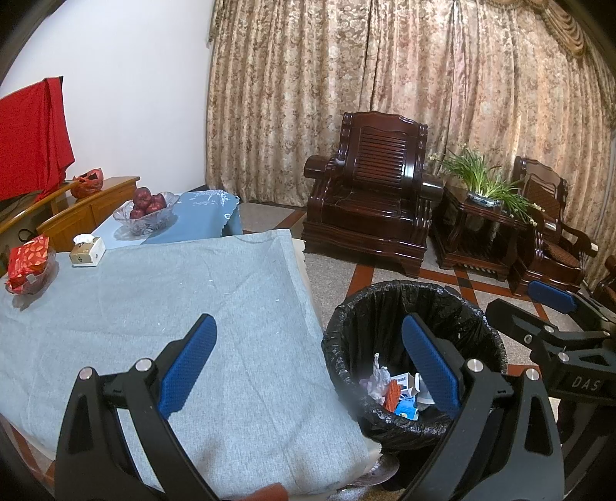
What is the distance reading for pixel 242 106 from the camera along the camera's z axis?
6.636ft

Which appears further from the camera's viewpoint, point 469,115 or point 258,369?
point 469,115

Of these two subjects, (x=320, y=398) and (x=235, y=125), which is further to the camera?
(x=235, y=125)

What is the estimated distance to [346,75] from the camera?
1622 millimetres

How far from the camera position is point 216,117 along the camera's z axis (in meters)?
2.165

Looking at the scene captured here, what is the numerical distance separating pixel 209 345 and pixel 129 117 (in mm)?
2158

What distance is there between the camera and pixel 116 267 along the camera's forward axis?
499 mm

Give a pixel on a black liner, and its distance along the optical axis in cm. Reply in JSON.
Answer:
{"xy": [389, 305], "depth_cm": 47.5}

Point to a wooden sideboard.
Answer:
[89,204]

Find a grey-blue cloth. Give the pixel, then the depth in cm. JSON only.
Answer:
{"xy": [173, 301], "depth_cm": 42.8}

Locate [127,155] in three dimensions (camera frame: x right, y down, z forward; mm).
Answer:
(-1497, -800, 1390)

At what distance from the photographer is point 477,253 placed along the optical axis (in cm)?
148.5

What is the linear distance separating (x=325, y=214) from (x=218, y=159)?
1675 millimetres

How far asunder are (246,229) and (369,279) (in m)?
1.058

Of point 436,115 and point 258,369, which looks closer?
point 258,369

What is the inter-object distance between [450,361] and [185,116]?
8.764ft

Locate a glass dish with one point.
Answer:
[44, 281]

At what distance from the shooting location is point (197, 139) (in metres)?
2.181

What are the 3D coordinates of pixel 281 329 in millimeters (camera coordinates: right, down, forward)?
(-49, 132, 394)

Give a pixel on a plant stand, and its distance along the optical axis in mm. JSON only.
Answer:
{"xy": [481, 227], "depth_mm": 1802}

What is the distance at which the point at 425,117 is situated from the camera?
5.268ft

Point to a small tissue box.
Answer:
[87,251]

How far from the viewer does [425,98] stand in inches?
60.08
